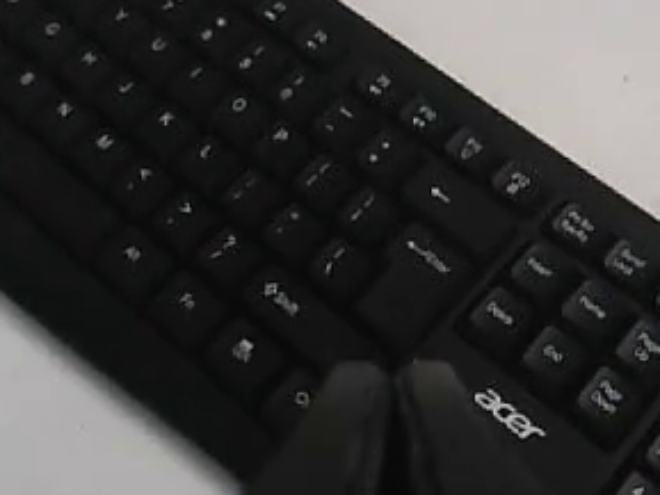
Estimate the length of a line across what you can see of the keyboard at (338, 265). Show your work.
Physical span ≈ 14.3 cm
Edge pixels: (209, 453), (462, 87)
Span in pixels = √((462 − 209)² + (453 − 87)²) = 445 px
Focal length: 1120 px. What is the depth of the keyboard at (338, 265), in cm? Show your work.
Distance from the camera = focal length × physical span ÷ span in pixels = 1120 × 14.3 ÷ 445 = 36.0 cm
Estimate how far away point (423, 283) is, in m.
0.341
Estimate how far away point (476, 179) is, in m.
0.358
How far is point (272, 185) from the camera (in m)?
0.355
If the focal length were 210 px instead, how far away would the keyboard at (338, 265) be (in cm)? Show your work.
Distance from the camera = focal length × physical span ÷ span in pixels = 210 × 14.3 ÷ 445 = 6.7 cm
